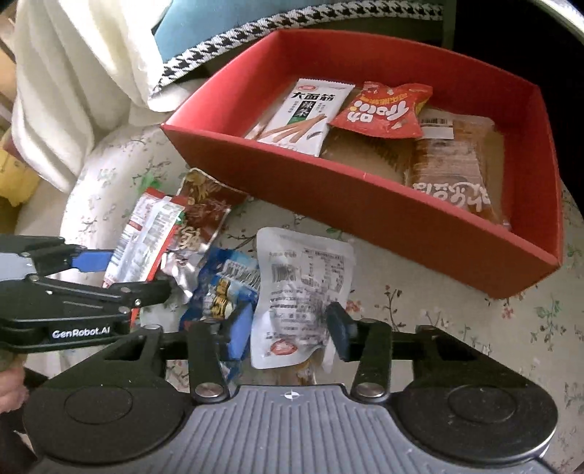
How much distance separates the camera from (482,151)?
0.550 feet

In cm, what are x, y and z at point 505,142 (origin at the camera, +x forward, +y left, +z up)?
(18.9, -20.4, 9.9)

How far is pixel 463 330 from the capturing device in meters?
0.149

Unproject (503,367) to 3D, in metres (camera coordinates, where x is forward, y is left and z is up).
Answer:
(0.054, -0.059, -0.034)

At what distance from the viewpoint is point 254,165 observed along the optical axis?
0.559 feet

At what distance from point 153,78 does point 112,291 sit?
0.730 feet

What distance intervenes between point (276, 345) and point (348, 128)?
0.173 m

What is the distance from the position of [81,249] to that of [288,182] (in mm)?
169

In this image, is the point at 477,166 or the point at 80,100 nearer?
the point at 477,166

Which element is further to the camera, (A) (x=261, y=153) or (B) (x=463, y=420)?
(A) (x=261, y=153)

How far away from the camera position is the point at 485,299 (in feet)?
0.497

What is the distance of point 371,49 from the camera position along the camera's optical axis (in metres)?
0.210

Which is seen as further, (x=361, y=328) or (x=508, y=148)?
(x=508, y=148)

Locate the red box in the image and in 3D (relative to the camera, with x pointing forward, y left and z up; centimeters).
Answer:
(365, 204), at (14.5, -4.0, 2.2)

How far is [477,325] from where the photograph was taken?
0.147 meters

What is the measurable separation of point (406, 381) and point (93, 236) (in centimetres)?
32.9

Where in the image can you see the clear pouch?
(303, 292)

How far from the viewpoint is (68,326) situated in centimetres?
9.0

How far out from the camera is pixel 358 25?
0.791ft
